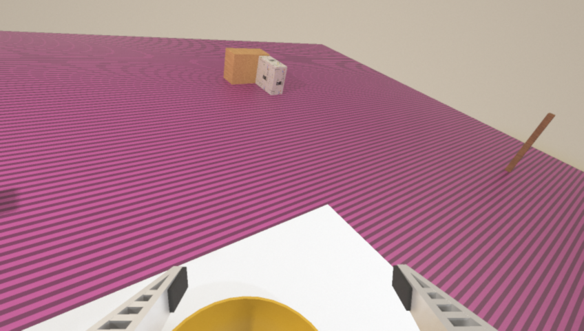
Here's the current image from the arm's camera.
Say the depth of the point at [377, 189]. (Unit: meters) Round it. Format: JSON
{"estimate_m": 2.2}
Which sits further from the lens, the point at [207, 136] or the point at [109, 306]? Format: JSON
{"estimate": "point at [207, 136]"}
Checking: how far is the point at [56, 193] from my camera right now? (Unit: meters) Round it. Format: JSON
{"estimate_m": 1.6}
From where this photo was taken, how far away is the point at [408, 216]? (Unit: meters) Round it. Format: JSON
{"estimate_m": 2.0}
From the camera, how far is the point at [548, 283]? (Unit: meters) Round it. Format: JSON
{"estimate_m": 1.8}
